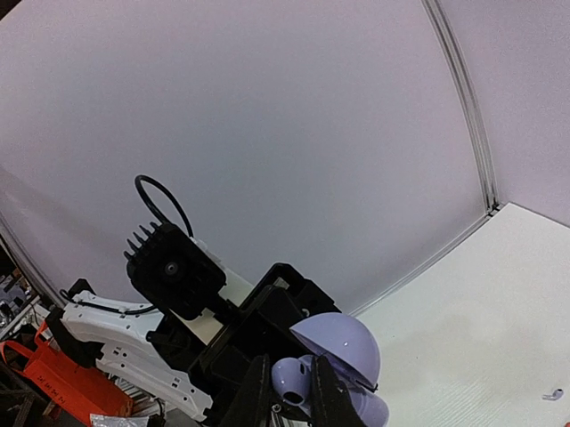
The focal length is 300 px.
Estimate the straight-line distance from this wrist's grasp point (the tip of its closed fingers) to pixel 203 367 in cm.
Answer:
8.4

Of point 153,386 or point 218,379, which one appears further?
point 153,386

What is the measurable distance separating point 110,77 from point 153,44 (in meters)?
0.095

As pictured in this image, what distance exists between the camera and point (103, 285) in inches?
21.18

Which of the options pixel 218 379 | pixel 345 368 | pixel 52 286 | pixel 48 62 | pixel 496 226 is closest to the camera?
pixel 345 368

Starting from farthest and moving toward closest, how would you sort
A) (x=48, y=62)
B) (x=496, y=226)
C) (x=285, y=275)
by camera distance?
(x=496, y=226)
(x=48, y=62)
(x=285, y=275)

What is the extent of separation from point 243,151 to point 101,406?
72.3 cm

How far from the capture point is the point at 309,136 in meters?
0.554

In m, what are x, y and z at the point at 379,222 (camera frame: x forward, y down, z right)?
(0.650, 0.023, 0.206)

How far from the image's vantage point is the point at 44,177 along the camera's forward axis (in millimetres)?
448

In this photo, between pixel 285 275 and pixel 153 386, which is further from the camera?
pixel 153 386

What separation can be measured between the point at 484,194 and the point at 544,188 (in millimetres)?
207

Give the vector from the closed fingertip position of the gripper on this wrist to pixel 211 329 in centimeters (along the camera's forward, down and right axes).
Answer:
(9.0, 2.3, -5.0)

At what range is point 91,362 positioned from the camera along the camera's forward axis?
0.369m

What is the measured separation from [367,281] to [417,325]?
0.183 m

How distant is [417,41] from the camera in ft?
1.782

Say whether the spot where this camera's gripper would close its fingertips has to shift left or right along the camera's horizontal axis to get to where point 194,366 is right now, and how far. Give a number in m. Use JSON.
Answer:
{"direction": "left", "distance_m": 0.060}

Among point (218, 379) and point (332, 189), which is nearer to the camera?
point (218, 379)

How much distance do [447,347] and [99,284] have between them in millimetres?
685

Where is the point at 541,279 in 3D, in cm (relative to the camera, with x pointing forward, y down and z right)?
(43.0, 12.9, 49.1)

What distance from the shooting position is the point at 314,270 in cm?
64.5

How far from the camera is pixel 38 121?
16.30 inches

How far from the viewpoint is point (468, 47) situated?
512 millimetres

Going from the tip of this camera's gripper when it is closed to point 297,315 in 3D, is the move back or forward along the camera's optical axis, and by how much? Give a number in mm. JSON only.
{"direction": "forward", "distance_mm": 62}

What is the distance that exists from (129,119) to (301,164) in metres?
0.325

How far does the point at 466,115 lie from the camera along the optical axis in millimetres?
622

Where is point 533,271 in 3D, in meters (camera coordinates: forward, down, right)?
(0.457, 0.118, 0.489)
